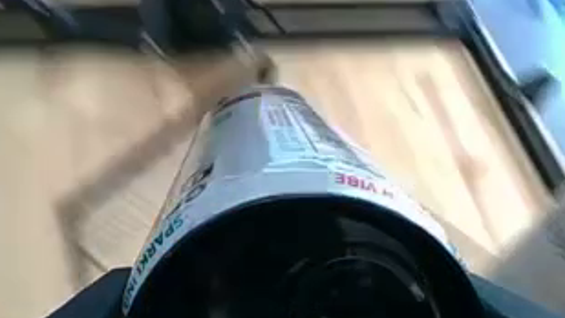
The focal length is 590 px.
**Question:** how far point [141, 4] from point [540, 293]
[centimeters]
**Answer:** approximately 57.0 cm

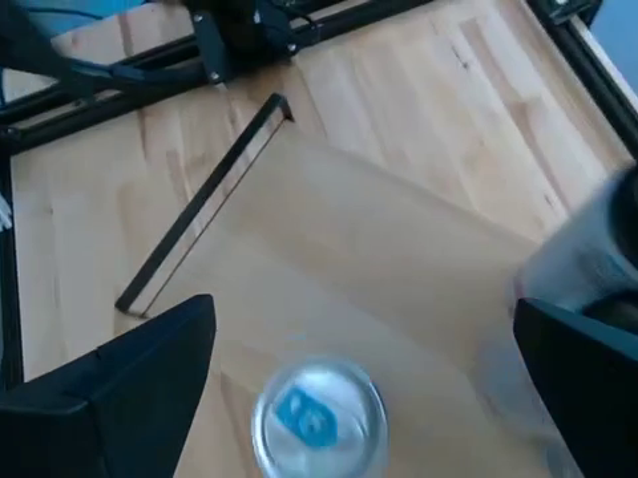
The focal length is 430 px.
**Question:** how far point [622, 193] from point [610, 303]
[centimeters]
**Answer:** approximately 4.0 cm

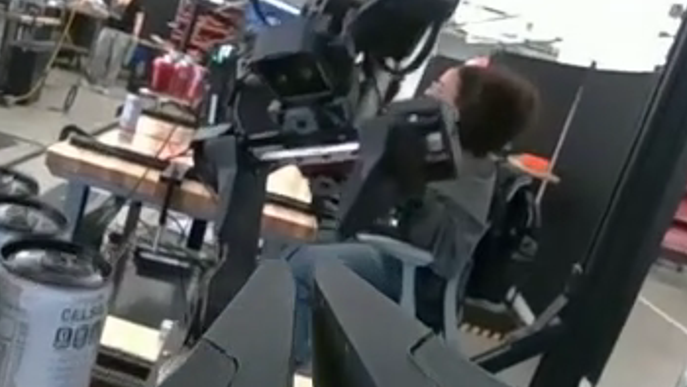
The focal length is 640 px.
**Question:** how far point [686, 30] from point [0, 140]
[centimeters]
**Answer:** approximately 462.9 cm

